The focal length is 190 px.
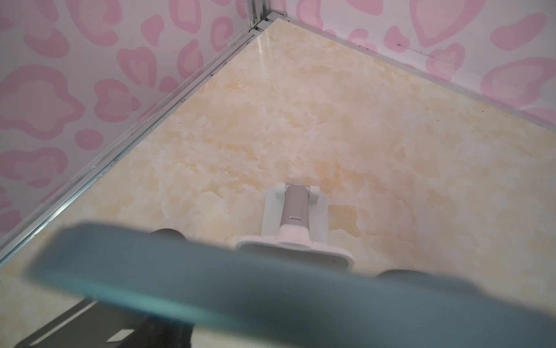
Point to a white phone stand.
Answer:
[293, 211]

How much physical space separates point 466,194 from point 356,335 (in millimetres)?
222

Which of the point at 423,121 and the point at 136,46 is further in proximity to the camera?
the point at 136,46

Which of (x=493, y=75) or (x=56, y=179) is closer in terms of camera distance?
(x=493, y=75)

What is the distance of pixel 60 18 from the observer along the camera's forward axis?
21.7 cm

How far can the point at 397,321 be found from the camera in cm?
6.4

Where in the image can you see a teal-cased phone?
(210,280)

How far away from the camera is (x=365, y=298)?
0.07 metres

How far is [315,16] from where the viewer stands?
1.123ft

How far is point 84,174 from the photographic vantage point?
0.31 m

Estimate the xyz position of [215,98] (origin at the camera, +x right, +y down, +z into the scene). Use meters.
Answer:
(-0.081, -0.104, 0.286)

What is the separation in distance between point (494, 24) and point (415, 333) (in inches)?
12.87

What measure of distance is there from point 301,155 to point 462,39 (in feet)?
0.80

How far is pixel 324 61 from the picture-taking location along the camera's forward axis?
11.64 inches

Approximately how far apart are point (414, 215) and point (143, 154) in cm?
32.7

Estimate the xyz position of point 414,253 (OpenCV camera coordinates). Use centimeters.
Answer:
(13.6, 7.0, 18.4)

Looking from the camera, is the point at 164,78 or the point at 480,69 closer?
the point at 480,69

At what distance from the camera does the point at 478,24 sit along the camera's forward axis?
0.23 m

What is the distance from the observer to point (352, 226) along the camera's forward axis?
0.651 ft
